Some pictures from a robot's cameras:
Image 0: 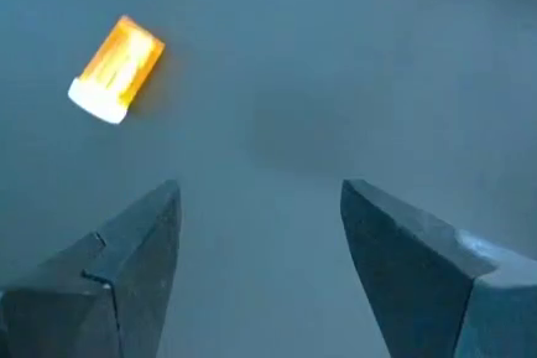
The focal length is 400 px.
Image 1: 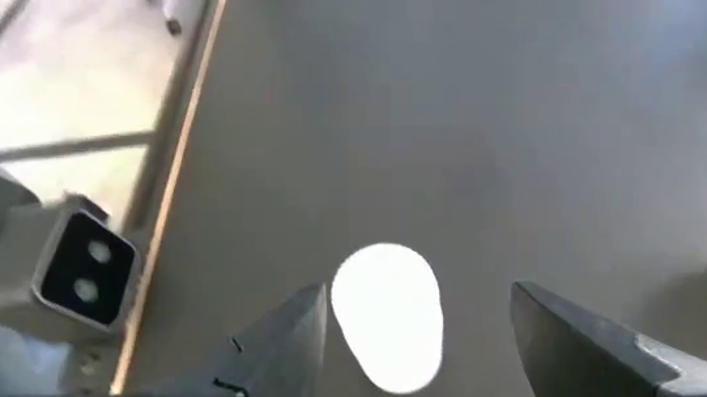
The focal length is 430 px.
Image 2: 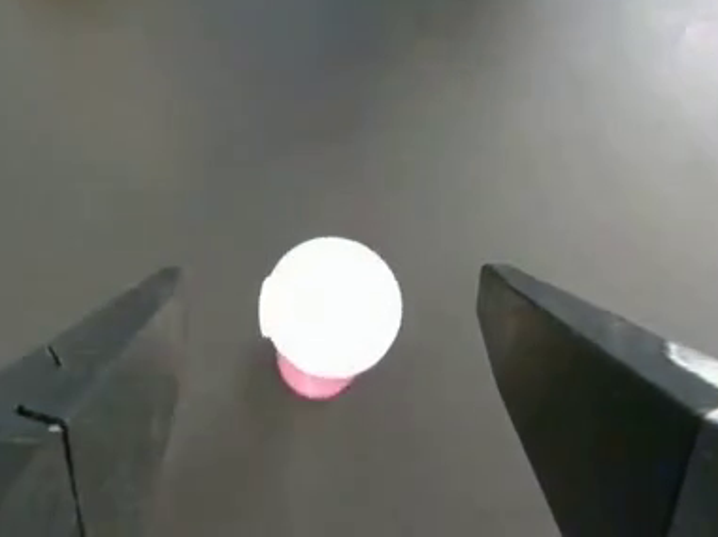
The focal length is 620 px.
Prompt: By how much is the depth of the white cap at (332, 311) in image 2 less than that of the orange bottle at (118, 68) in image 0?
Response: 0.19 meters

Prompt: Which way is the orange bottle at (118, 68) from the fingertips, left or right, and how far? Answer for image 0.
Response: 0.10 meters left

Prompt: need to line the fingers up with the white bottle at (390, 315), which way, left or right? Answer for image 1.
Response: Left

